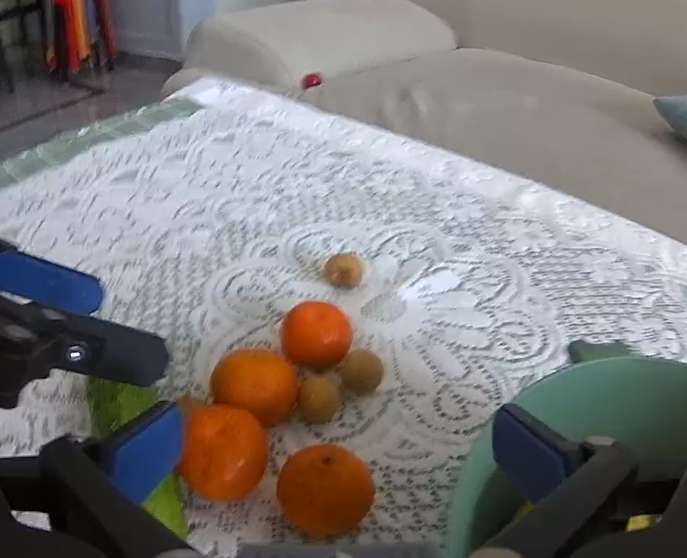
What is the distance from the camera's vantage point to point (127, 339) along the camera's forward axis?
0.163 meters

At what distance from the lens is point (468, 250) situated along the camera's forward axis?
441 mm

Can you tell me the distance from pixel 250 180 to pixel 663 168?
52.5cm

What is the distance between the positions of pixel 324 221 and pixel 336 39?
65.3 cm

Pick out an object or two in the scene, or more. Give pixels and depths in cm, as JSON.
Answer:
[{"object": "oranges", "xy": [325, 490], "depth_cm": 22.5}, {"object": "bowl", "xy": [669, 372], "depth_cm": 21.5}]

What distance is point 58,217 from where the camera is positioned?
1.548 ft

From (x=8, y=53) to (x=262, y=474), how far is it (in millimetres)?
4172

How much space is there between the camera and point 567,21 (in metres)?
1.072

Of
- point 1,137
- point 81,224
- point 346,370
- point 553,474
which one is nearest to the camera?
point 553,474

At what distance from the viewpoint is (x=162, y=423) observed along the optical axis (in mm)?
117

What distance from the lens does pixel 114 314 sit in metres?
0.360

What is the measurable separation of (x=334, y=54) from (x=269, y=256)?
26.15 inches

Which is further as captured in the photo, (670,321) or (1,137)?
(1,137)

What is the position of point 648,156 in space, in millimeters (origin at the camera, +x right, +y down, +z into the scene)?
(413, -167, 630)

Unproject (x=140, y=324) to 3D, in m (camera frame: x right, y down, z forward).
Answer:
(-0.141, 0.032, 0.354)

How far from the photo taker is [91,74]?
2.544 meters

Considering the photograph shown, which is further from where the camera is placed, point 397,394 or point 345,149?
point 345,149

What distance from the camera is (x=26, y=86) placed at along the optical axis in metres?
2.539
